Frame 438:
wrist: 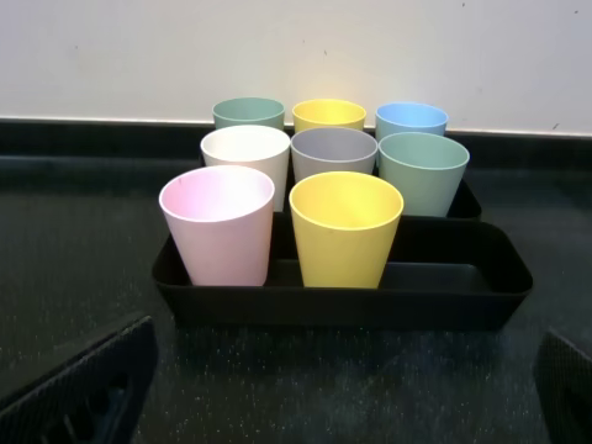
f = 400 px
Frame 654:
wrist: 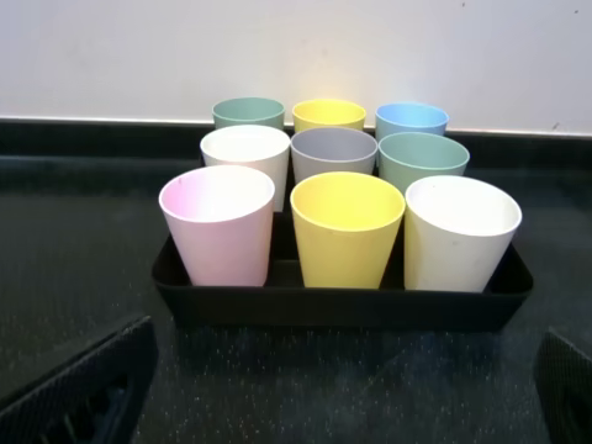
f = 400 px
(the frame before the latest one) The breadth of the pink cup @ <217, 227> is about 0.066 meters.
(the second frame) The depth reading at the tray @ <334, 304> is 0.265 meters.
